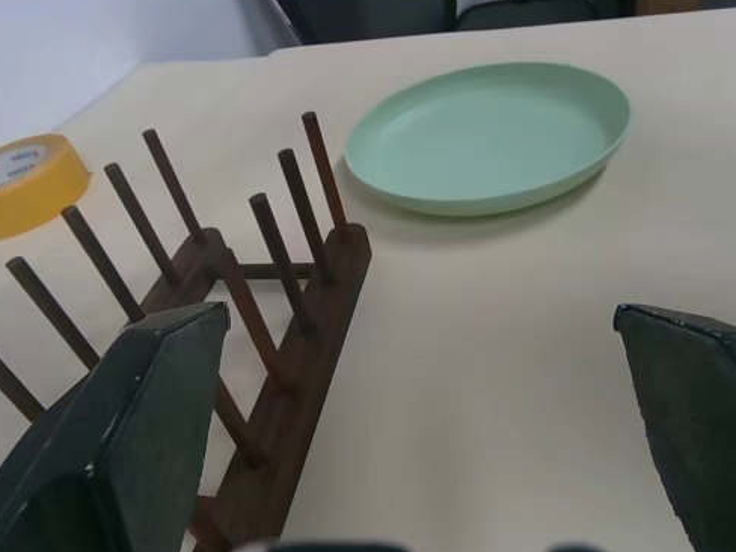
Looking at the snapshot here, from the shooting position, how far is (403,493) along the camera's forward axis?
0.750ft

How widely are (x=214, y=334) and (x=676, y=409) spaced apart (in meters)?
0.072

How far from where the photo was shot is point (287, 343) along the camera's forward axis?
0.281 m

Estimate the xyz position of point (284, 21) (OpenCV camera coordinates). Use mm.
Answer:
(-138, -416, 968)

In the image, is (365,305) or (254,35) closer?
(365,305)

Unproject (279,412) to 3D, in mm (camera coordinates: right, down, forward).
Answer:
(-37, 57, 250)

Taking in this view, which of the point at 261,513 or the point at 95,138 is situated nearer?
the point at 261,513

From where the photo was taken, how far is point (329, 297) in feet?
0.981

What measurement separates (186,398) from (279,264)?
0.178 meters

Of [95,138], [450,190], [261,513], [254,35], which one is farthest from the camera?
[254,35]

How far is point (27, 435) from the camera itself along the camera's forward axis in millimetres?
64

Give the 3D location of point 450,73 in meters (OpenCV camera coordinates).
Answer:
(0.067, -0.166, 0.483)

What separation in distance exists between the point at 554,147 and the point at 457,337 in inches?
6.91

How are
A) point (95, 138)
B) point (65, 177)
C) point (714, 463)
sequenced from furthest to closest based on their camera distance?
point (95, 138) > point (65, 177) > point (714, 463)

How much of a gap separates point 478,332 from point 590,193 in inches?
4.91

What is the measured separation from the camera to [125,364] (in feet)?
0.239

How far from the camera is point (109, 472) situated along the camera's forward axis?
0.201 ft

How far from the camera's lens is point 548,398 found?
0.247 meters

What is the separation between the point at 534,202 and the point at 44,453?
315mm

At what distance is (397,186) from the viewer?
398 millimetres

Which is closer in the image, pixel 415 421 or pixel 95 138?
pixel 415 421

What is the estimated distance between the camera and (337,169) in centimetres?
43.7
